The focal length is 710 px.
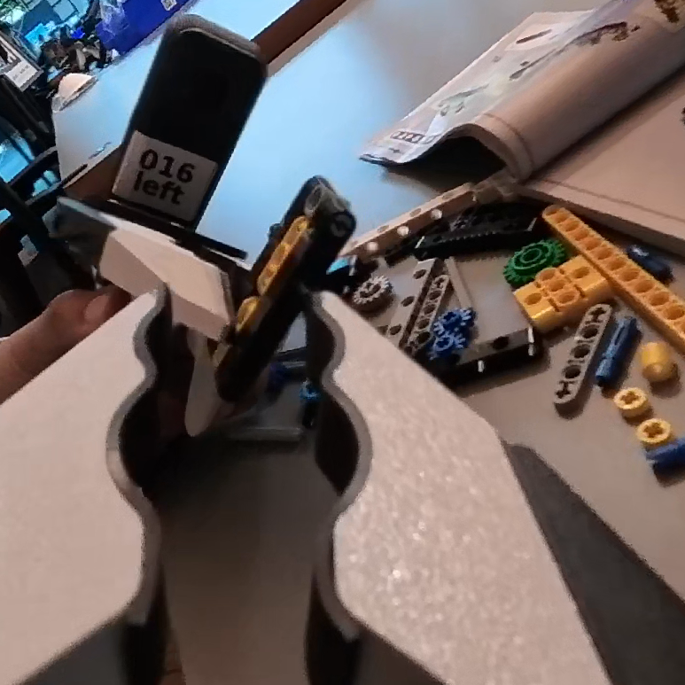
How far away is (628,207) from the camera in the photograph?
0.825ft

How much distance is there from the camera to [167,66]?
0.284 m

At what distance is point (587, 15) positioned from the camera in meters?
0.403

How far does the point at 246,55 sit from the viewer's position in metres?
0.288

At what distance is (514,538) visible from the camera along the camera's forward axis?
0.082 meters

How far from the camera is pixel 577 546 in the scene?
0.083m

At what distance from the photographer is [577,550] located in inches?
3.22

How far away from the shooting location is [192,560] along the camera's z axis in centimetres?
24.5
